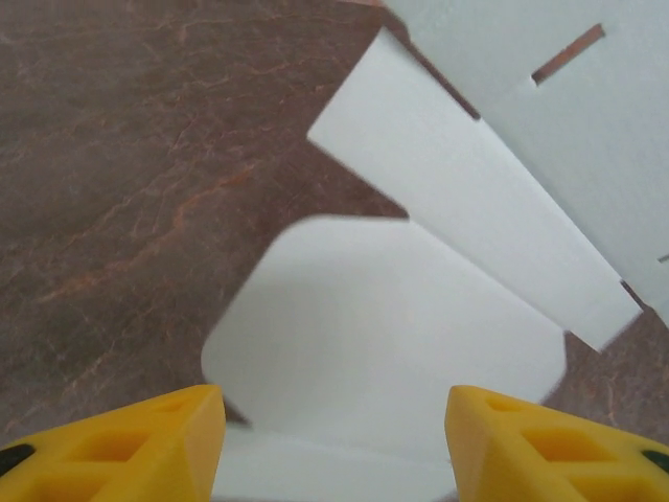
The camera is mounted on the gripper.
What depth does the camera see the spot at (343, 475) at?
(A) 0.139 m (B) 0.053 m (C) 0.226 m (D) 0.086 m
C
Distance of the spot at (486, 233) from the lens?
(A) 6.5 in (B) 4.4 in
A
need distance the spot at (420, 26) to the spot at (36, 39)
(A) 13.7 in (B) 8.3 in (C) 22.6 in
A
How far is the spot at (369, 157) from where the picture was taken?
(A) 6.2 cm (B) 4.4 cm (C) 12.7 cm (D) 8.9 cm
C
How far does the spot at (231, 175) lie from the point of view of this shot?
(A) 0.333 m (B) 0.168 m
A
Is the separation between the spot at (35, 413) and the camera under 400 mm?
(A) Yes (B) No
A
